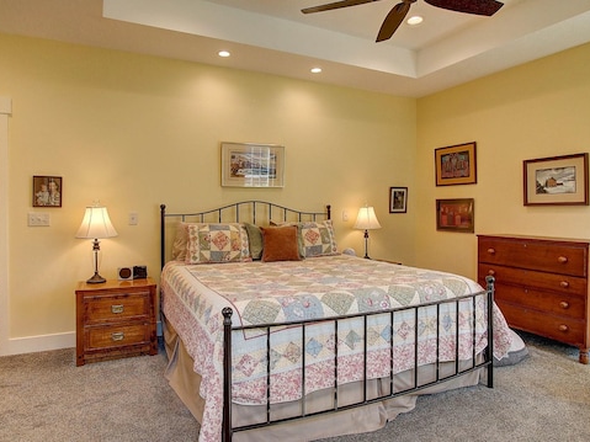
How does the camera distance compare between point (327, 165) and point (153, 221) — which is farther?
point (327, 165)

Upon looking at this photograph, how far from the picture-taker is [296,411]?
7.20 ft

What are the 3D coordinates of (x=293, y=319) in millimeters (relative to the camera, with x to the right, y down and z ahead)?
(-9, 530, 2197)

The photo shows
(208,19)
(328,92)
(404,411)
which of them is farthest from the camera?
(328,92)

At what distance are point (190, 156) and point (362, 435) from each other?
302cm

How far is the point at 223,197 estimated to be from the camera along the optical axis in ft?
14.3

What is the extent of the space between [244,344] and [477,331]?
172 centimetres

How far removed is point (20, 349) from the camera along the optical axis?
3497 mm

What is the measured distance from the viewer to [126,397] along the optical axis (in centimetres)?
270

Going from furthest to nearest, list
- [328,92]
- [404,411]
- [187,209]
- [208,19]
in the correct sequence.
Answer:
[328,92], [187,209], [208,19], [404,411]

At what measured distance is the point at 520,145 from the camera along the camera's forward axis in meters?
4.42

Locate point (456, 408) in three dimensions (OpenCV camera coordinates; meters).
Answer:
(1.01, 1.18, 2.62)

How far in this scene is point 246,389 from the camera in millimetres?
2009

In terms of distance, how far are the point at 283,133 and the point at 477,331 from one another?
290 centimetres

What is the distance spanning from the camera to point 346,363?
2.31 metres

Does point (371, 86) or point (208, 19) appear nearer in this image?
point (208, 19)

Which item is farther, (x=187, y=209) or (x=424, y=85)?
(x=424, y=85)

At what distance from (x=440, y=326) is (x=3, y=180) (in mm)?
3705

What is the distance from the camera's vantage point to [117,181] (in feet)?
12.7

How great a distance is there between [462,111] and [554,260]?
2.20 metres

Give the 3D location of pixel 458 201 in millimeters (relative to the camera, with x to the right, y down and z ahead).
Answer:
(2007, -242, 5104)

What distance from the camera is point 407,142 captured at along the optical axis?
5.62 m

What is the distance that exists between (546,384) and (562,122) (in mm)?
2481
